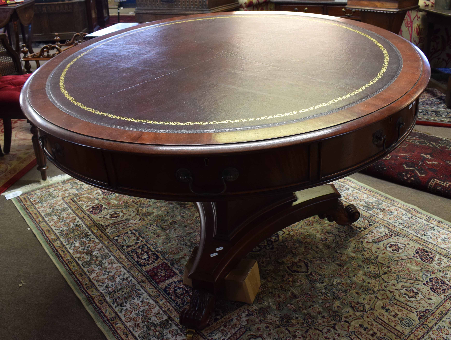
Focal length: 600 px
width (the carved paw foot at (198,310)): 0.1 metres
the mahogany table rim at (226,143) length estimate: 1.0 metres
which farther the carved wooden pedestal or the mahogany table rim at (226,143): The carved wooden pedestal
